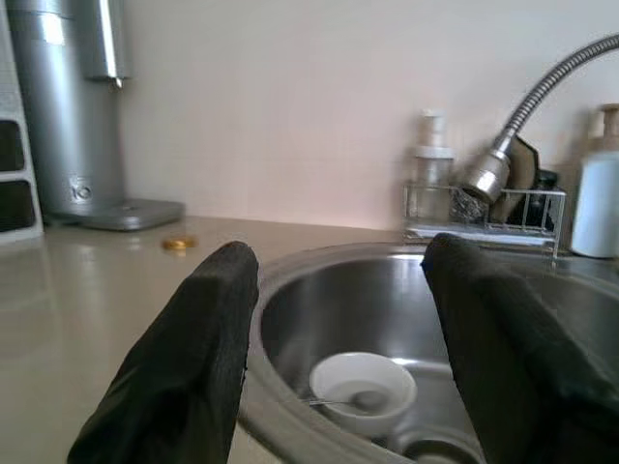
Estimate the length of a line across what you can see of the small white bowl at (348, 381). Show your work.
True size ≈ 10.5 cm
Edge pixels: (319, 363), (402, 415)
Apparent size = √((402 − 319)² + (415 − 363)²) = 98 px
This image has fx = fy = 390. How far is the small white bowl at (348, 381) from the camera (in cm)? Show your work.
Depth = focal length × true size / apparent size = 390 × 10.5 / 98 = 41.8 cm
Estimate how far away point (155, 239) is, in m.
0.58
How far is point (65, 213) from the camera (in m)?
0.64
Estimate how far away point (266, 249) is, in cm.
53.4
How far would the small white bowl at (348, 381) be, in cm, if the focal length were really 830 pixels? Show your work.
Depth = focal length × true size / apparent size = 830 × 10.5 / 98 = 88.9 cm
